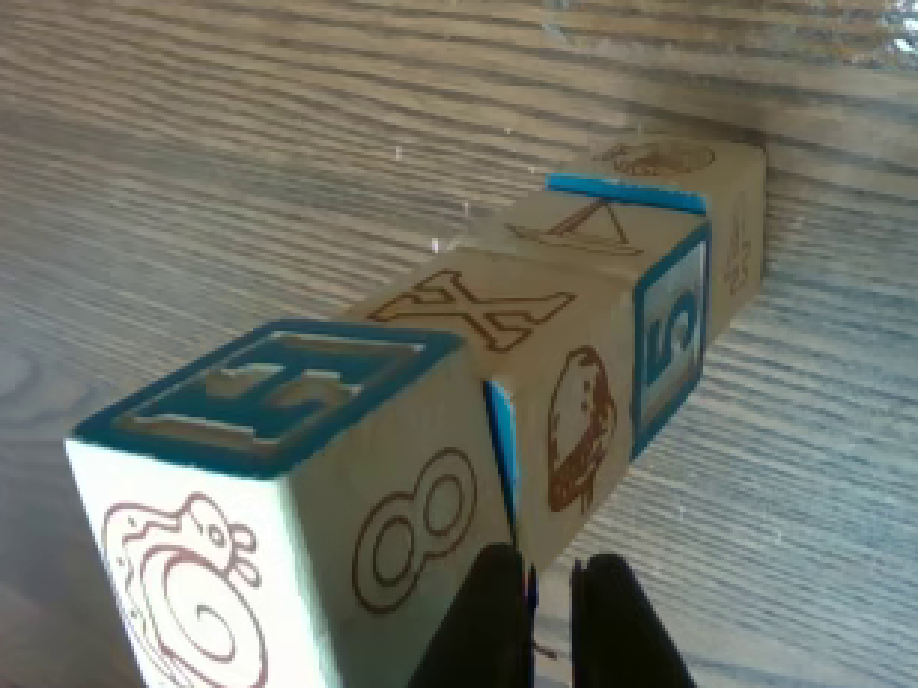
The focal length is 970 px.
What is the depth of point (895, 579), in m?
0.19
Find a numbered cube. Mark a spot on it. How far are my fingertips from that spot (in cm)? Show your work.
Where the fingertips would meet: at (576, 600), depth ≈ 9.5 cm
Numbered cube: at (284, 475), depth ≈ 7.8 cm
Ahead = object depth − fingertip depth = 7.8 − 9.5 = -1.7 cm
Right of the fingertips ≈ -2.4 cm
Down from the fingertips ≈ -1.6 cm
Total distance = √(ahead² + right² + down²) = √((-1.7)² + (-2.4)² + (-1.6)²) = 3.3 cm
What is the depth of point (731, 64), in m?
0.17
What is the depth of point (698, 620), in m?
0.22
